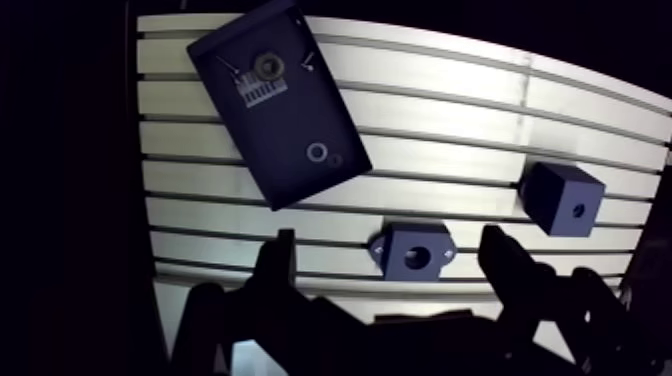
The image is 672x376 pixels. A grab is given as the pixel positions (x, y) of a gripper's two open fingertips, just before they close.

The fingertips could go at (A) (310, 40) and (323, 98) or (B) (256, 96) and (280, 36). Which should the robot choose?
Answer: B

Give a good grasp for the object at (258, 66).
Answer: [[258, 45], [279, 90]]

